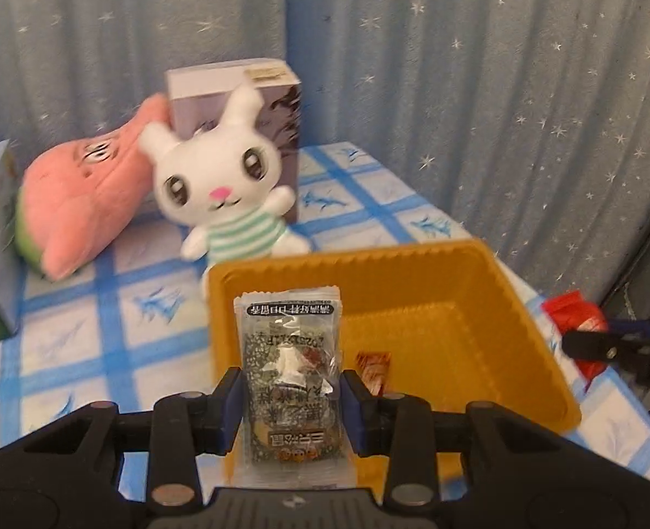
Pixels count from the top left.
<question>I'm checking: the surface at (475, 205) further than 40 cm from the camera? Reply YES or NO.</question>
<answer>YES</answer>
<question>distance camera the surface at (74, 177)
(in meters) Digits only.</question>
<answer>0.372</answer>
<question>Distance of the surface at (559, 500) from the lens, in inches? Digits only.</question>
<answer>2.0</answer>
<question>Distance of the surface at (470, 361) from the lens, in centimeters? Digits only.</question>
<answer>37.3</answer>
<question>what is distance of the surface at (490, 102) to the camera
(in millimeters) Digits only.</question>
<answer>658</answer>
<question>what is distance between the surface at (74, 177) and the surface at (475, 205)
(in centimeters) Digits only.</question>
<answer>72.8</answer>
